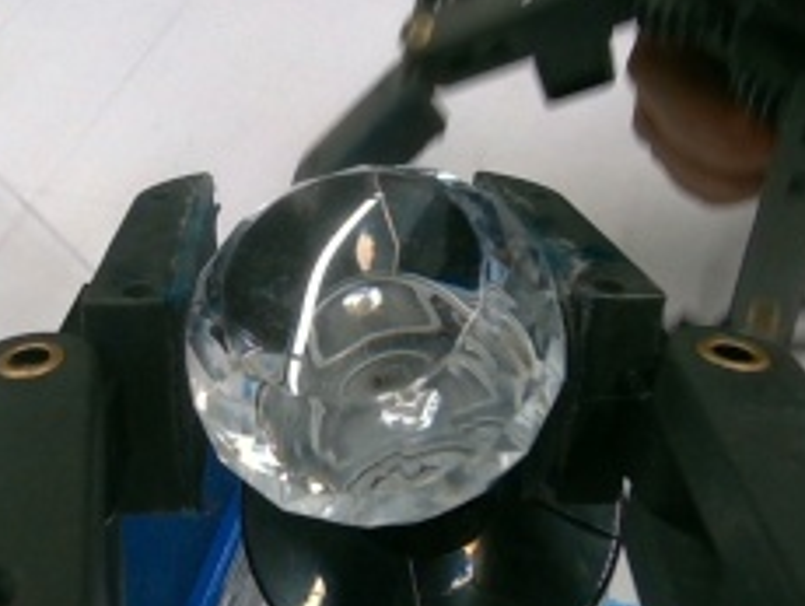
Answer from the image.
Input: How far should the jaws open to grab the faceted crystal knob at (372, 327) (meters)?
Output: 0.041 meters
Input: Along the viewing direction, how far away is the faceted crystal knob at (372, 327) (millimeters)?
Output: 84 millimeters
